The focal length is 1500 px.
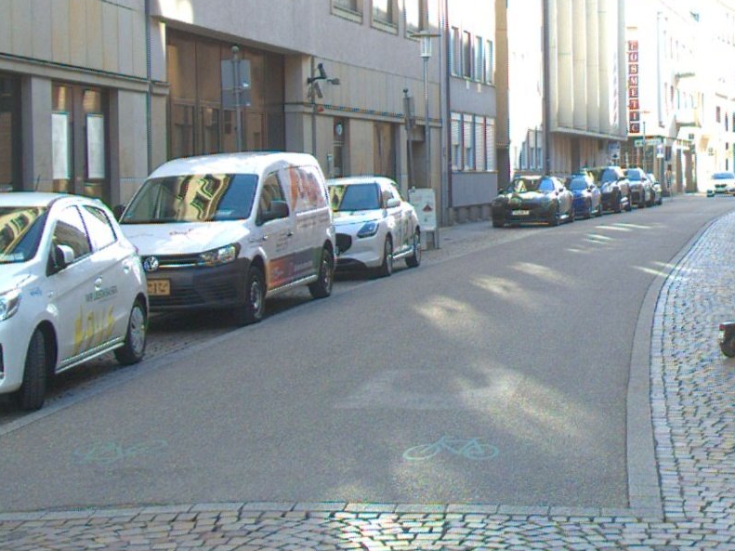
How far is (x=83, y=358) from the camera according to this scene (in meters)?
12.1

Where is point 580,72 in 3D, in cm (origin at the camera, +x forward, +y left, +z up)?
(6563, -939, 854)

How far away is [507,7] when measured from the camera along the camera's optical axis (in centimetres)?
5173

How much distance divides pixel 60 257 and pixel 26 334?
0.99 m

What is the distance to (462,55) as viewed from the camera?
44.7 m

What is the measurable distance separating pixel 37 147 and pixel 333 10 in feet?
47.8

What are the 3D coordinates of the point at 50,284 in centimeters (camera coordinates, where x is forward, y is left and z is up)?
(1142, 231, -5)

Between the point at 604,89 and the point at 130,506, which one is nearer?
the point at 130,506

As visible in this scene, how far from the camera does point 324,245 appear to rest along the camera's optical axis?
19254 millimetres

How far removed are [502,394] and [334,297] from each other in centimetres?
887

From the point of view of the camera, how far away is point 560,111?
205ft

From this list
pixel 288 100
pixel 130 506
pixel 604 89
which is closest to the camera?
pixel 130 506

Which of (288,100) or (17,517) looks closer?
(17,517)

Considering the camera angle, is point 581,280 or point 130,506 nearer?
point 130,506

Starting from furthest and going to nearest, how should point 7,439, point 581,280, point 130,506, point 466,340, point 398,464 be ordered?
point 581,280, point 466,340, point 7,439, point 398,464, point 130,506

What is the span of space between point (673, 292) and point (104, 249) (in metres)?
8.61

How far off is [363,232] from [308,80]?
9699 millimetres

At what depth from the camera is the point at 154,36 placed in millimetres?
23795

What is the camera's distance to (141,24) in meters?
23.3

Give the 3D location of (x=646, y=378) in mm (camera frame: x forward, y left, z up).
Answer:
(11396, -2129, -756)

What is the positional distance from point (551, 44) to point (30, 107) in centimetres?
4134

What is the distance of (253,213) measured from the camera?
16.7m

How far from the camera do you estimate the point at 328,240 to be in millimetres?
19306
